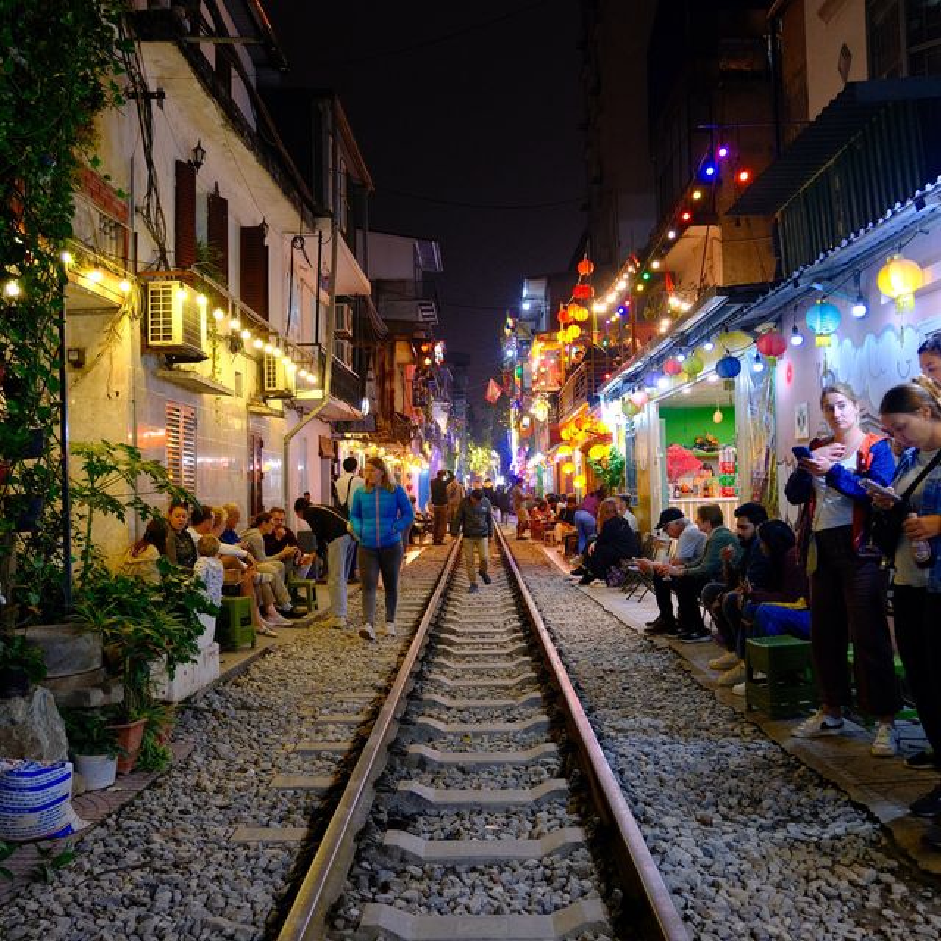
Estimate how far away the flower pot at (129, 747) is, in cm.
544.1
